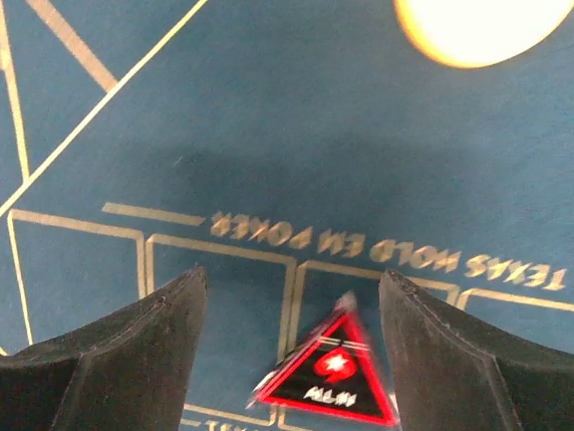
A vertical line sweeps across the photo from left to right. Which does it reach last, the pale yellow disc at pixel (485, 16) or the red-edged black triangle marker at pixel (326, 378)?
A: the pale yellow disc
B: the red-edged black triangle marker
A: the pale yellow disc
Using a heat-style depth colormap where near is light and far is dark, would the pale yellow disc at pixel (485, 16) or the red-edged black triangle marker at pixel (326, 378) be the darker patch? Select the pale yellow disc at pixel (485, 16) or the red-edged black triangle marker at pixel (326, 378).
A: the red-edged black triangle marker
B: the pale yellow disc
A: the red-edged black triangle marker
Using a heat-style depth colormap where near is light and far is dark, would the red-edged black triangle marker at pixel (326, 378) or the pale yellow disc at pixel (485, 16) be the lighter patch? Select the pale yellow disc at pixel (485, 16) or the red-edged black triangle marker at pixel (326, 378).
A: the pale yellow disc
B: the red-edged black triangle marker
A: the pale yellow disc
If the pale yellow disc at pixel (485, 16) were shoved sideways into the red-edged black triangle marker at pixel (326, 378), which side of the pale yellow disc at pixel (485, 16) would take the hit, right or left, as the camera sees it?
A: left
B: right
A: left
